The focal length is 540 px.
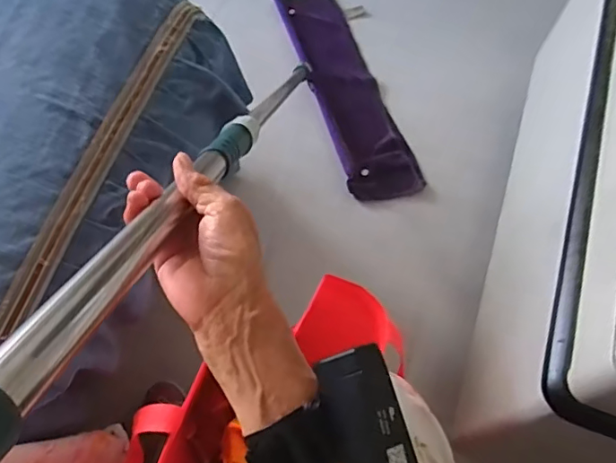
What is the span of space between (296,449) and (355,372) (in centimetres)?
5.6

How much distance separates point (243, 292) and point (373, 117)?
843 mm

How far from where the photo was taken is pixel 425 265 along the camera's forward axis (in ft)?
3.540

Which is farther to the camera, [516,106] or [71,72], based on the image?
[516,106]

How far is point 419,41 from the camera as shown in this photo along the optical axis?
1.227 metres

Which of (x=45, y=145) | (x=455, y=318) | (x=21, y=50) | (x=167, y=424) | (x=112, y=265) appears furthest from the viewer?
(x=455, y=318)

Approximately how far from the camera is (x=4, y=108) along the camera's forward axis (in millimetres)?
524

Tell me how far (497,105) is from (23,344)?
1.076 m

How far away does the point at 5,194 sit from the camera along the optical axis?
0.474 metres

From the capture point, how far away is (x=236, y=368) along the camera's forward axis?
0.304 metres

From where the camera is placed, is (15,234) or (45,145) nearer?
(15,234)

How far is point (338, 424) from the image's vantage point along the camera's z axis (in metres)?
0.275

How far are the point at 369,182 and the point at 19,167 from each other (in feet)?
2.139

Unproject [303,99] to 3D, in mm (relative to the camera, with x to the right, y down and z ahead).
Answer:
(-12, -250, 1050)

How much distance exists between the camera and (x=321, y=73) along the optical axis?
112.0cm

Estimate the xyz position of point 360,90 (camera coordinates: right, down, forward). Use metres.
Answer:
(0.099, -0.281, 1.120)

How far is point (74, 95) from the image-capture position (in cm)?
53.9

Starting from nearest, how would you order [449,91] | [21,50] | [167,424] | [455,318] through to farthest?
1. [167,424]
2. [21,50]
3. [455,318]
4. [449,91]

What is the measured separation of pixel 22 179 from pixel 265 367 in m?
0.333

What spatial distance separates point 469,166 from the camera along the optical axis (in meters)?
1.062

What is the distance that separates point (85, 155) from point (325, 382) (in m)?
0.361

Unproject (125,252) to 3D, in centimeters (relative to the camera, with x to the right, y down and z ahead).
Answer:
(-9.7, 1.1, 27.4)
